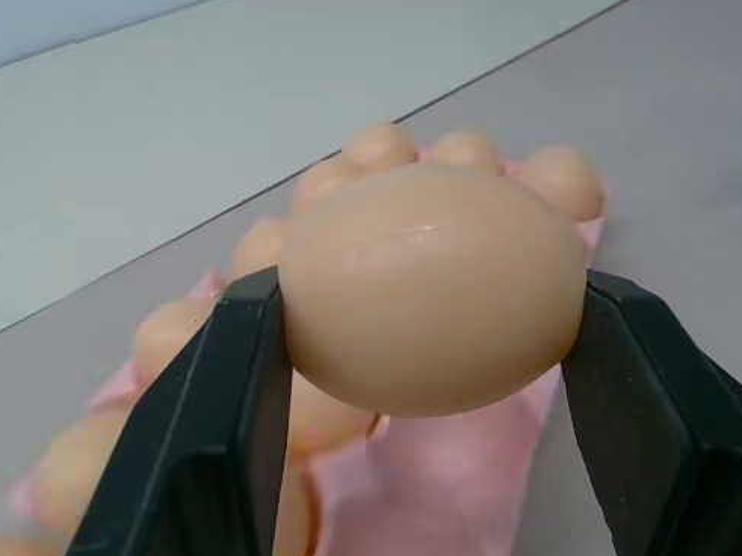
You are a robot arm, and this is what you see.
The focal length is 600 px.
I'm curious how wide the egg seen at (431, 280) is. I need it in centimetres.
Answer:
approximately 4.4 cm
